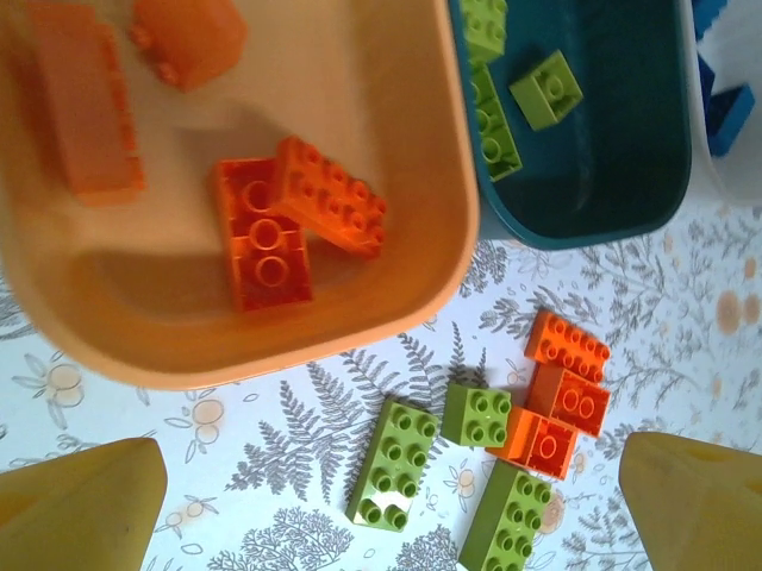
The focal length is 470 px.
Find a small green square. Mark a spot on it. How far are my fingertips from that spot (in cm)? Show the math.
Where the fingertips would meet: at (394, 455), depth ≈ 9.4 cm
Small green square: at (474, 421), depth ≈ 25.4 cm
Ahead = object depth − fingertip depth = 25.4 − 9.4 = 16.0 cm
Right of the fingertips ≈ 4.7 cm
Down from the fingertips ≈ 4.0 cm
Distance = √(ahead² + right² + down²) = √(16.0² + 4.7² + 4.0²) = 17.1 cm
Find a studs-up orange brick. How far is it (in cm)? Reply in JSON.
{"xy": [331, 202], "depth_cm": 20.0}
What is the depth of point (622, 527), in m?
0.342
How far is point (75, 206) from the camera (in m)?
0.181
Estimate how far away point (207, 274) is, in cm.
20.5
